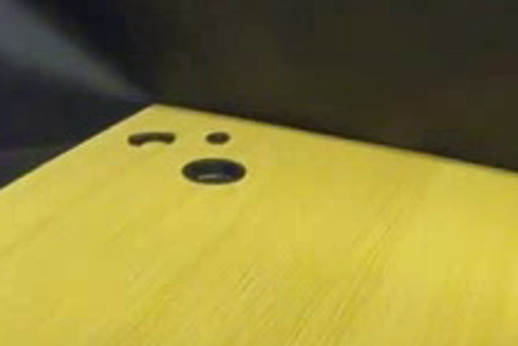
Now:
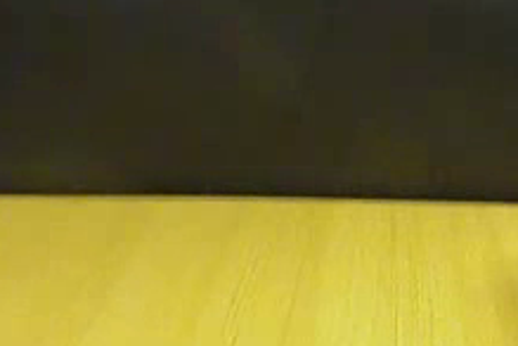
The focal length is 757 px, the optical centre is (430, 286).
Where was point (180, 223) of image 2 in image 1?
[471, 190]
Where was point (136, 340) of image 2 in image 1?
[441, 303]
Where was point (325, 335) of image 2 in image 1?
out of view
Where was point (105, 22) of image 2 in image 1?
out of view
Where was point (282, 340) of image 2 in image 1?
out of view
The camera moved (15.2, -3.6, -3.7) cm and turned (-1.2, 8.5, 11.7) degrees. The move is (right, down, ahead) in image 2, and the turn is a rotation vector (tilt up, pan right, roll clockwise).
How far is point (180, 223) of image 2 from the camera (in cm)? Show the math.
Same point in image 1: (471, 190)
Lens distortion: too large to triangulate
Depth by eye ≈ 67.9 cm
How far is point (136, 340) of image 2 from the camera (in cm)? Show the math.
Same point in image 1: (441, 303)
Lens distortion: too large to triangulate
Depth by eye ≈ 52.5 cm
